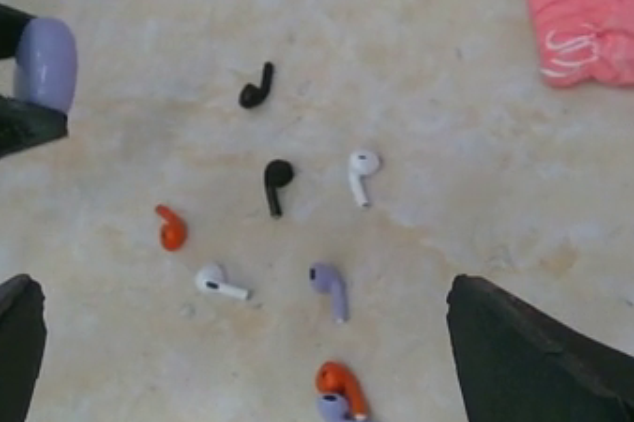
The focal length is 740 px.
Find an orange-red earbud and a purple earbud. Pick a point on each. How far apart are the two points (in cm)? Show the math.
Orange-red earbud: at (334, 379), depth ≈ 35.3 cm
Purple earbud: at (327, 278), depth ≈ 37.4 cm
Gap in the image plane ≈ 4.6 cm
Depth gap = 37.4 - 35.3 = 2.1 cm
Total distance = √(gap in the image plane² + depth gap²) = √(4.6² + 2.1²) = 5.1 cm
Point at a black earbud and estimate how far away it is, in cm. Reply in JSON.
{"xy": [276, 175], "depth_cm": 41.0}
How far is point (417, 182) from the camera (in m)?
0.383
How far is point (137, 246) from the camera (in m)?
0.443
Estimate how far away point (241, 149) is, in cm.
43.8
